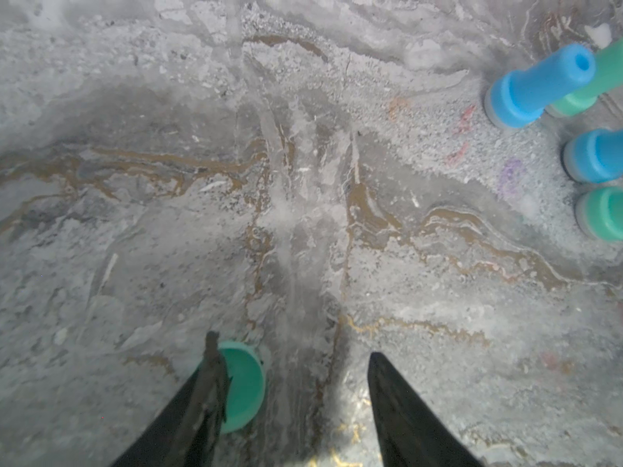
### Next, the distance between the teal round plastic cap at (245, 384) and the spot at pixel (47, 125).
About 11.3 centimeters

### Depth to the teal round plastic cap at (245, 384), please.
About 9.3 centimeters

### The spot at pixel (198, 140) — depth?
About 10.1 centimeters

### the depth at the spot at pixel (106, 292)?
About 9.0 centimeters

### In this picture, how far from the camera is the spot at pixel (240, 295)?
About 10.0 centimeters

### Can you tell how far the spot at pixel (47, 125) is from the camera?
About 8.9 centimeters

### How far is the spot at pixel (222, 294) from me, looking through this camera?
About 9.9 centimeters

